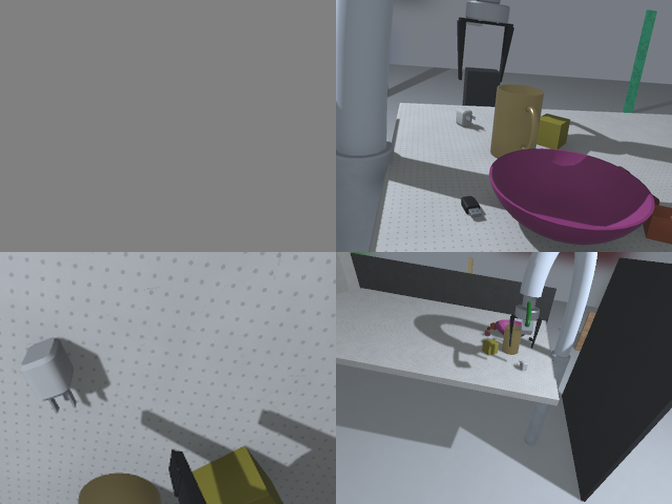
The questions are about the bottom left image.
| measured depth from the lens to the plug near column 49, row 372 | 17.6 cm |
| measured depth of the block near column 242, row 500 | 23.4 cm |
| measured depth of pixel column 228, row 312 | 21.4 cm |
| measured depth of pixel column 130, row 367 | 22.1 cm |
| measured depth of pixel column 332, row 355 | 24.1 cm |
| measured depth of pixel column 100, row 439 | 24.7 cm |
